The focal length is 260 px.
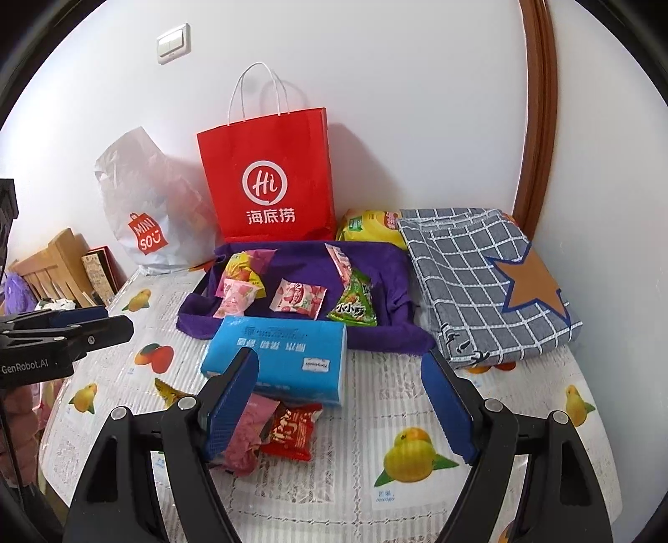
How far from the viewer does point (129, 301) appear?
416 millimetres

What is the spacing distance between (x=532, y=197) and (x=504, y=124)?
18.5 cm

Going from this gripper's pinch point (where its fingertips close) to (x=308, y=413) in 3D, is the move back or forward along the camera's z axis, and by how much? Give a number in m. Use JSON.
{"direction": "forward", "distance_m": 0.109}

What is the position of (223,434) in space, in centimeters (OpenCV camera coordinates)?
(-3.9, 5.1, 7.0)

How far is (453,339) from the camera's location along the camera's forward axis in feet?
0.904

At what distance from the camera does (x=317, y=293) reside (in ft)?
1.295

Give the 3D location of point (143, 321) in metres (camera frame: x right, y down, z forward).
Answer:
(-0.360, 0.068, 0.374)

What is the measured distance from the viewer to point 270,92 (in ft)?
1.286

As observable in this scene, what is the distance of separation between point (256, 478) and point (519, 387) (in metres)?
0.324

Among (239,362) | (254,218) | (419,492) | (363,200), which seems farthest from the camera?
(363,200)

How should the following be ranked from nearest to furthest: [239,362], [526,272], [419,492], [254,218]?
[239,362] → [419,492] → [526,272] → [254,218]

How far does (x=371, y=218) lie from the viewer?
503mm

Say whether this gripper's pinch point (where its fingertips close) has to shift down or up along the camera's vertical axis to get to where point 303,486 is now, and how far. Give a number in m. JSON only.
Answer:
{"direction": "down", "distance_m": 0.157}

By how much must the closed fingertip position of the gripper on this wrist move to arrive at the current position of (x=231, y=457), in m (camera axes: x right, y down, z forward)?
(-0.101, 0.125, 0.056)

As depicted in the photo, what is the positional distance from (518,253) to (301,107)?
1.646ft

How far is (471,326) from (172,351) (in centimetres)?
42.8

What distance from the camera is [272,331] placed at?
10.86 inches

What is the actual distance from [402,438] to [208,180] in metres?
0.499

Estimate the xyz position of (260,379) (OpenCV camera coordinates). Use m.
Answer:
(-0.078, 0.095, 0.236)

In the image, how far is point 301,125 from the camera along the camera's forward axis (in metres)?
0.341

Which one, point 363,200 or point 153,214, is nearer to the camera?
point 153,214

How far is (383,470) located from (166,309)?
0.432 m

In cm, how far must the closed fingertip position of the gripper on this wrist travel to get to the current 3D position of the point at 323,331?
14.8

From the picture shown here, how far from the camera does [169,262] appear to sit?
47.0cm

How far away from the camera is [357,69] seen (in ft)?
1.192

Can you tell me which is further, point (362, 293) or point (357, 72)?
point (357, 72)

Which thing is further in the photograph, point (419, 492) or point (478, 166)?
point (478, 166)
